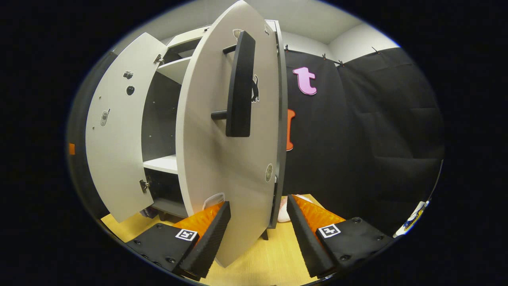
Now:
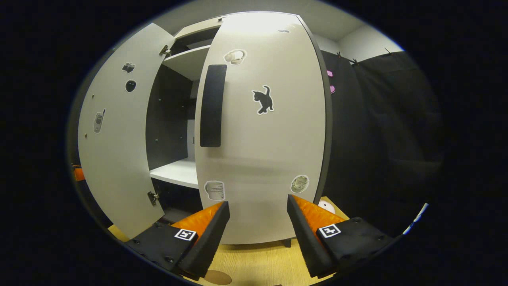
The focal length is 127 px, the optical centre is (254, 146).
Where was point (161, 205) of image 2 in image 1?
[151, 193]
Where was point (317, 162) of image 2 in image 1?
[274, 151]
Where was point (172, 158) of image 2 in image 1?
[163, 152]
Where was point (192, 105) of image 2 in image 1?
hidden
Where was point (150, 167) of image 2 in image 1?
[143, 159]
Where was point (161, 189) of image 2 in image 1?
[152, 179]
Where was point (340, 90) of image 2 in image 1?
[322, 91]
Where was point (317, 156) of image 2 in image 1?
[274, 146]
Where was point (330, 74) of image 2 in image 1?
[312, 76]
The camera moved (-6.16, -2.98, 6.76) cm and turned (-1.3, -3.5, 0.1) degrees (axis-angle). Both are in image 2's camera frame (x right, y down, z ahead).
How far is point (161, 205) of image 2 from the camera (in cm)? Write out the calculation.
Match in image 1: (151, 193)
Lens distortion: too large to triangulate
Estimated depth ≈ 32.6 cm
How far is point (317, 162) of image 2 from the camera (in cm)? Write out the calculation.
Match in image 1: (274, 151)
Lens distortion: too large to triangulate
Estimated depth ≈ 23.9 cm
